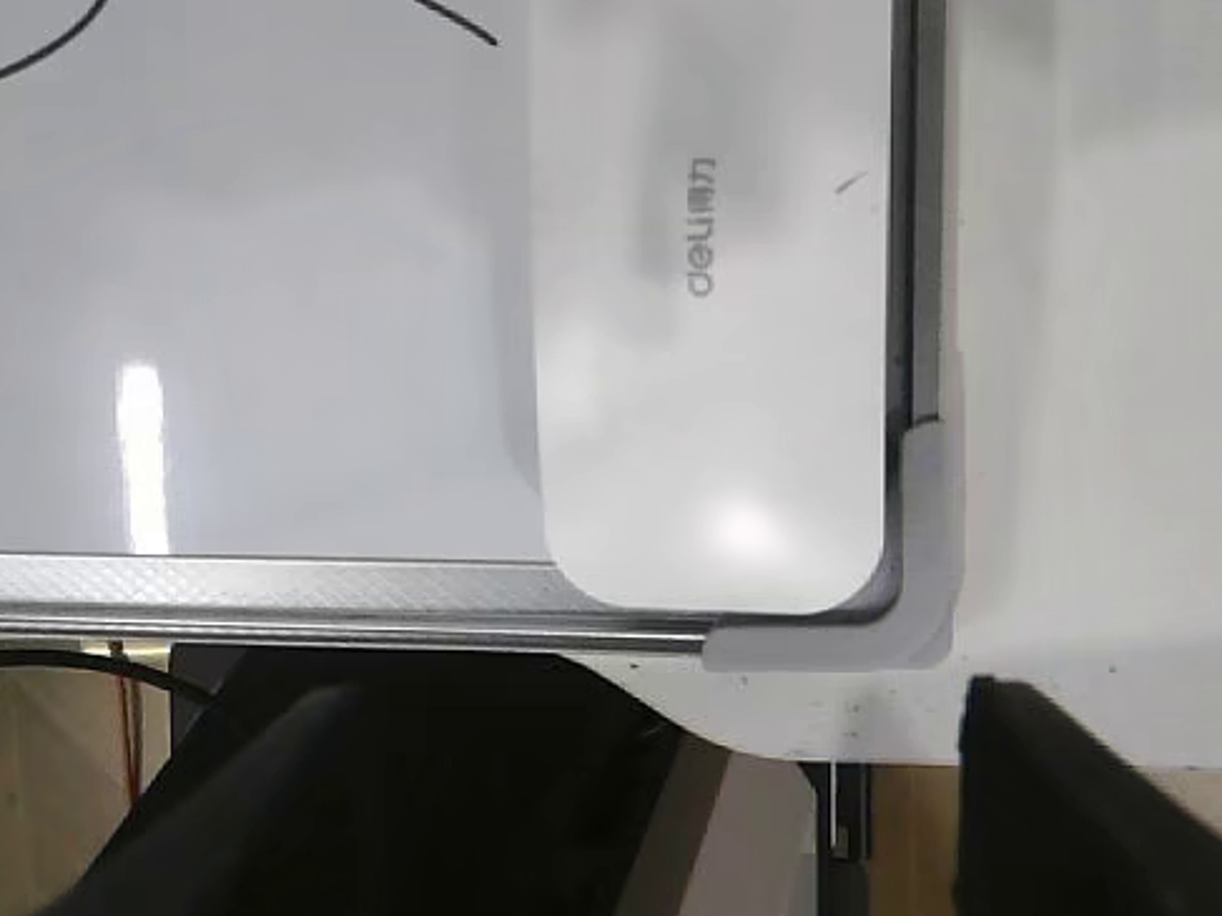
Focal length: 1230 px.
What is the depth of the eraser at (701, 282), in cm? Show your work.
Actual size: about 6.0 cm
Edge pixels: (535, 282), (884, 282)
Size in pixels = 884 - 535 = 349 px
Distance from the camera = focal length * actual size / size in pixels = 1230 * 6.0 / 349 = 21.1 cm
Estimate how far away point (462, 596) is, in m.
0.257
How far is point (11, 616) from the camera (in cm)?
27.4
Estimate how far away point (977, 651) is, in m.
0.258
